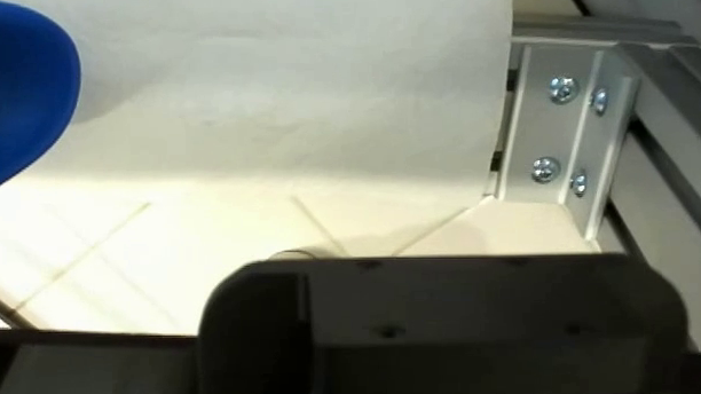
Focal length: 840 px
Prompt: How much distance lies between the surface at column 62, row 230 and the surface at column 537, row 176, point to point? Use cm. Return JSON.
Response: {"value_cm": 26.0}

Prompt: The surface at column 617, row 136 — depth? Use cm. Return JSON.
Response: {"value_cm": 36.0}

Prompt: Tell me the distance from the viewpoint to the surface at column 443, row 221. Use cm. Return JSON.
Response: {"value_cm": 46.5}

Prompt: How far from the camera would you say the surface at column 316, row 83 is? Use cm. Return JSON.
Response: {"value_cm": 37.8}

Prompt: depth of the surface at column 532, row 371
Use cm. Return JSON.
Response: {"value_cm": 13.3}

